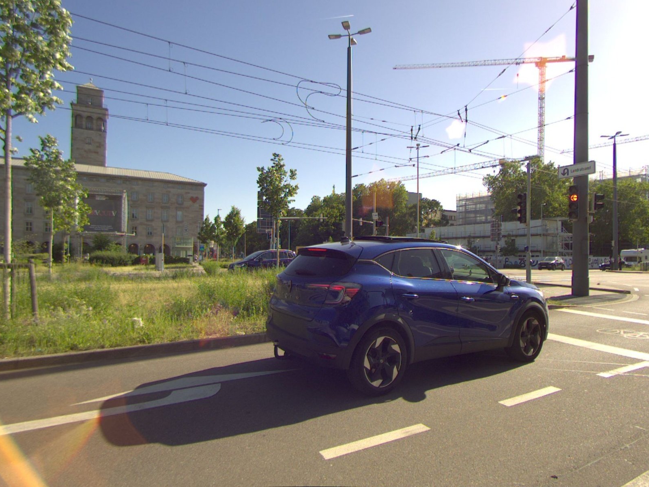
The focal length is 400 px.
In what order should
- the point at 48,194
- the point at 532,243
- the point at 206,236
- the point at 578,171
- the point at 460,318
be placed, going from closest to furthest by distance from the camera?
the point at 460,318, the point at 578,171, the point at 48,194, the point at 206,236, the point at 532,243

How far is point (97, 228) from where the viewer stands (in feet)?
150

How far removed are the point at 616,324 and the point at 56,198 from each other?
18.2 meters

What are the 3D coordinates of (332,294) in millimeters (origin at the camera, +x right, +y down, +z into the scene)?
(76, 487, 3946)

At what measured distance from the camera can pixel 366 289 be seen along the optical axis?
406cm

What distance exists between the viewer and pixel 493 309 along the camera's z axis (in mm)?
5120

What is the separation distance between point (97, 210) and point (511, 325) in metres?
50.1

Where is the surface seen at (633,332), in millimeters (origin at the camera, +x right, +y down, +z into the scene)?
(5677, 1574, 7465)

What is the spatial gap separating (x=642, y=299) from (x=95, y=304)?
14250mm

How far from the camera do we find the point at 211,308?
7400 mm

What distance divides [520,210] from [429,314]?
12447 mm

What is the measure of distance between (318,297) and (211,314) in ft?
12.9

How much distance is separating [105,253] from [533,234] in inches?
2722

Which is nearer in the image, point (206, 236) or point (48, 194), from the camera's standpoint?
point (48, 194)

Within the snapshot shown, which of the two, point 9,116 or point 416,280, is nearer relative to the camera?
point 416,280

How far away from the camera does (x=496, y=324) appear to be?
17.2 feet

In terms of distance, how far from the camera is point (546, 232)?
241 ft

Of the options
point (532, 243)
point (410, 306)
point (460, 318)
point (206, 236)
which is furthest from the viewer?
point (532, 243)

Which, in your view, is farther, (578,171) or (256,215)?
(256,215)

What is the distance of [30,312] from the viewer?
5.86 meters

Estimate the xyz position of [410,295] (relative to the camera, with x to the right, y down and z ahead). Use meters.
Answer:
(0.93, 0.54, 4.34)

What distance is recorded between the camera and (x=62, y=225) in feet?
89.3

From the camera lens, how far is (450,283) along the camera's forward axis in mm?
4752
